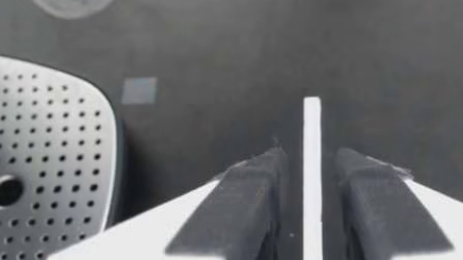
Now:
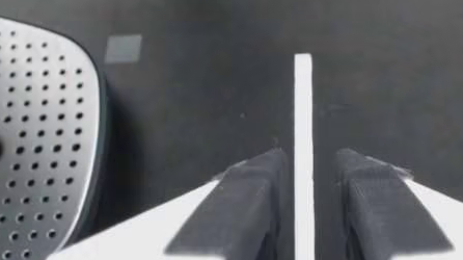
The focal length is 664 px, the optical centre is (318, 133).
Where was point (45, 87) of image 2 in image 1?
[64, 129]
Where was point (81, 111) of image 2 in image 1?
[99, 152]
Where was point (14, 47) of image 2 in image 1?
[35, 89]
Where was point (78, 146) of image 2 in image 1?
[96, 186]
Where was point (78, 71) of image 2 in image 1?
[96, 113]
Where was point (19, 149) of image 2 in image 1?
[39, 188]
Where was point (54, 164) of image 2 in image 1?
[72, 204]
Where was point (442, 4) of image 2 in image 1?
[447, 50]
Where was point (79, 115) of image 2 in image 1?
[97, 156]
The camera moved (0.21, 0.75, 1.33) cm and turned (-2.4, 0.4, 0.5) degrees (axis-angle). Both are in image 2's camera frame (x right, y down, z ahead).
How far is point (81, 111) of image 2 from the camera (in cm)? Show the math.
Same point in image 1: (99, 152)
Lens distortion: small
With the camera's turn undone = (99, 152) rotated by (2.4, -0.4, -0.5) degrees = (94, 126)
Shift in y = 126 - 111 = 15 px
Pixels from centre = 126 - 133 = -7 px
Depth = (focal length · move down - pixels from centre · move ahead) / shift = (664 · 0.75 - (-7) · 1.33) / 15 = (498 - (-9.31)) / 15 = 507.31 / 15 = 33.8 cm
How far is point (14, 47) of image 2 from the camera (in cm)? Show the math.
Same point in image 1: (35, 89)
Lens distortion: small
With the camera's turn undone = (35, 89) rotated by (2.4, -0.4, -0.5) degrees = (28, 63)
Shift in y = 63 - 47 = 16 px
Pixels from centre = 63 - 133 = -70 px
Depth = (focal length · move down - pixels from centre · move ahead) / shift = (664 · 0.75 - (-70) · 1.33) / 16 = (498 - (-93.1)) / 16 = 591.1 / 16 = 36.9 cm
